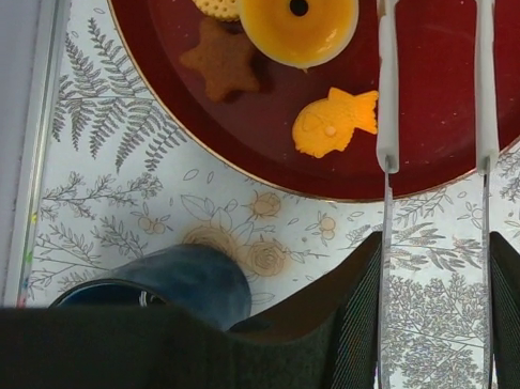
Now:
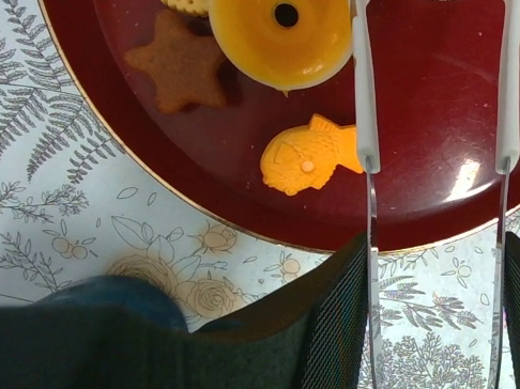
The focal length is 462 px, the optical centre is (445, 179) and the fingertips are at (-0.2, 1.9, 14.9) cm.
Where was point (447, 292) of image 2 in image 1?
[465, 234]
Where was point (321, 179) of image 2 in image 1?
[342, 141]
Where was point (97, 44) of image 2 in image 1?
[160, 57]
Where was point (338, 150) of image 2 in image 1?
[354, 114]
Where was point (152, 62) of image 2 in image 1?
[200, 60]
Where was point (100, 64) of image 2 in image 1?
[163, 73]
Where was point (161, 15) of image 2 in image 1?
[203, 21]
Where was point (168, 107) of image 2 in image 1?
[216, 95]
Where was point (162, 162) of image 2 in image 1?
[216, 143]
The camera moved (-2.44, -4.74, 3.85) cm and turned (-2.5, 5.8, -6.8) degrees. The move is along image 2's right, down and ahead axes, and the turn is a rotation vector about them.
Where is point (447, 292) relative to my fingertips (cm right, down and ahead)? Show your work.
In image 1: (465, 234)
Lens distortion: small
Without the rotation = (465, 234) rotated by (2.5, -5.8, 6.8) degrees = (413, 213)
Parallax in y = 213 - 292 = -79 px
Pixels from centre = 213 - 179 = 34 px
Depth = (focal length * move down - pixels from centre * move ahead) / parallax = (462 * (-4.74) - 34 * 3.85) / (-79) = (-2189.88 - 130.9) / (-79) = -2320.78 / (-79) = 29.4 cm
Right of the camera = (x - centre x) * depth / focal length = (447 - 445) * 29.4 / 462 = 0.1 cm
Down from the camera = (y - centre y) * depth / focal length = (292 - 179) * 29.4 / 462 = 7.2 cm
From the fingertips = (right, down, depth) - fingertips = (0.1, 7.2, 29.4) - (-0.2, 1.9, 14.9) = (0.3, 5.3, 14.5) cm
Between the fingers? no
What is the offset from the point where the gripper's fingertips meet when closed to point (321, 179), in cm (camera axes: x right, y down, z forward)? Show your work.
In image 1: (342, 141)
Lens distortion: small
Without the rotation = (342, 141) rotated by (2.5, -5.8, 6.8) degrees = (298, 104)
Parallax in y = 104 - 179 = -75 px
Pixels from centre = 104 - 179 = -75 px
Depth = (focal length * move down - pixels from centre * move ahead) / parallax = (462 * (-4.74) - (-75) * 3.85) / (-75) = (-2189.88 - (-288.75)) / (-75) = -1901.13 / (-75) = 25.3 cm
Right of the camera = (x - centre x) * depth / focal length = (321 - 445) * 25.3 / 462 = -6.8 cm
Down from the camera = (y - centre y) * depth / focal length = (179 - 179) * 25.3 / 462 = 0.0 cm
From the fingertips = (right, down, depth) - fingertips = (-6.8, 0.0, 25.3) - (-0.2, 1.9, 14.9) = (-6.6, -1.9, 10.4) cm
Between the fingers? no
